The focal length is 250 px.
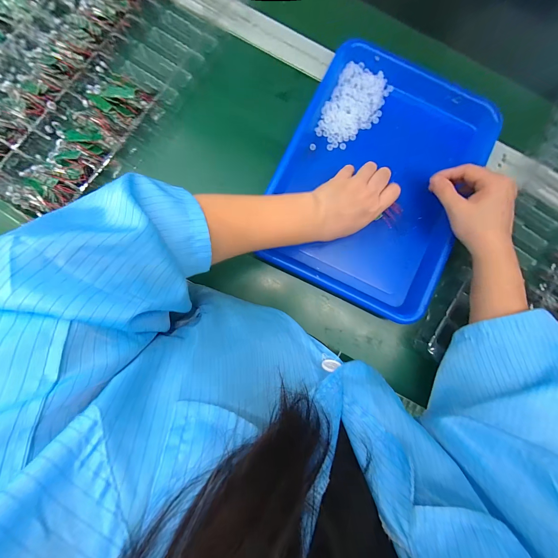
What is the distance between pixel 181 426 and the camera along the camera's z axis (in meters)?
0.122

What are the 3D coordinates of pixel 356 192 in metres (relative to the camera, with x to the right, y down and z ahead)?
(0.088, -0.098, 0.290)

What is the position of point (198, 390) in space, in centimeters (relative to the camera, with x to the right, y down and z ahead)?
(-4.6, 6.4, 14.5)

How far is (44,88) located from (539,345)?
0.638 metres

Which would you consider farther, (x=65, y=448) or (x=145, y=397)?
(x=145, y=397)

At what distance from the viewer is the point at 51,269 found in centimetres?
13.3

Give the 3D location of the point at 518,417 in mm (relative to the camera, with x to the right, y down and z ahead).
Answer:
(219, 127, 232)

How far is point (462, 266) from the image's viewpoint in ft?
1.150

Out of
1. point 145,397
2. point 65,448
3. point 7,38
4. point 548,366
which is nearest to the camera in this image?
point 65,448

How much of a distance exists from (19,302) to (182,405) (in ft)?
0.296

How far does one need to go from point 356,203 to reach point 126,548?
11.88 inches

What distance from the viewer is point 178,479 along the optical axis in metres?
0.106

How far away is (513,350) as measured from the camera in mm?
255

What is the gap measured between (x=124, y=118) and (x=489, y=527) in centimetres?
51.2

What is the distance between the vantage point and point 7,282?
0.119 metres

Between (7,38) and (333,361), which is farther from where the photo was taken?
(7,38)

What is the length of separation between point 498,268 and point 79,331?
14.48 inches

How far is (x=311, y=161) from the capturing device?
36.1cm

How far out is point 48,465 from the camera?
0.088 metres

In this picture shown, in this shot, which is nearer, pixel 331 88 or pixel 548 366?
pixel 548 366

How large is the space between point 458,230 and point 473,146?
149 mm

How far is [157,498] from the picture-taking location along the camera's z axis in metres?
0.099

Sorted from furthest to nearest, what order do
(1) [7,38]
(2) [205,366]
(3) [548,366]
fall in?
(1) [7,38] > (3) [548,366] > (2) [205,366]
